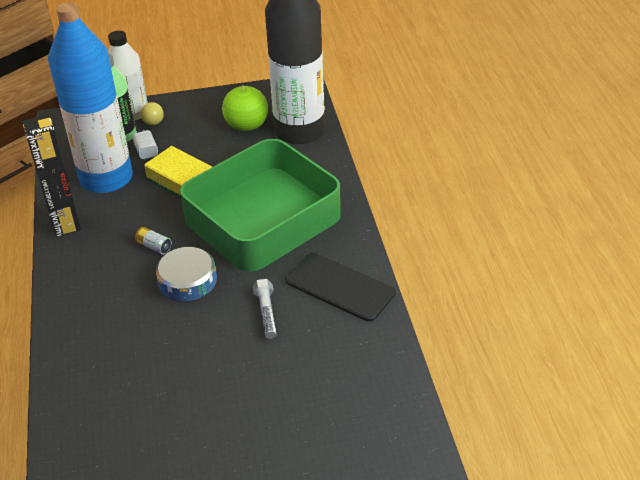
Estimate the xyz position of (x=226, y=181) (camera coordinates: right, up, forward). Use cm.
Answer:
(-14.9, 9.3, 155.7)

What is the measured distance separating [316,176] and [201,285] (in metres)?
0.275

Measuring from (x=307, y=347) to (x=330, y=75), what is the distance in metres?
1.725

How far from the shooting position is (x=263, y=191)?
156.7cm

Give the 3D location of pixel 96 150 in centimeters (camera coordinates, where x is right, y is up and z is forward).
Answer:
(-34.9, 14.0, 152.4)

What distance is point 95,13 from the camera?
3.245 meters

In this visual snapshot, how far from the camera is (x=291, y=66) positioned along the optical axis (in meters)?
1.555

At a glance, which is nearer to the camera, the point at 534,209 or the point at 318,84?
the point at 318,84

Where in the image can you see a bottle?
[89, 104]

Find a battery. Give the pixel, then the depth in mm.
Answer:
(153, 240), 1460 mm

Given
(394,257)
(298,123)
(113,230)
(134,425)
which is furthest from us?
(394,257)

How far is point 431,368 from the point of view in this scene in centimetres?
209.1

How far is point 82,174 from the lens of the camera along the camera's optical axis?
1.567 m

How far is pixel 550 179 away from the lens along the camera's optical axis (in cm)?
254.0

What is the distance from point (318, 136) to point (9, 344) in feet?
3.127

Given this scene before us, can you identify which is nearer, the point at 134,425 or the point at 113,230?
the point at 134,425

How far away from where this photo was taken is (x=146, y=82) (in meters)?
2.933

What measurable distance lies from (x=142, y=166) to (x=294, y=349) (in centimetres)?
48.4

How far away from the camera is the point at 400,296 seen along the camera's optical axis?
1391 mm
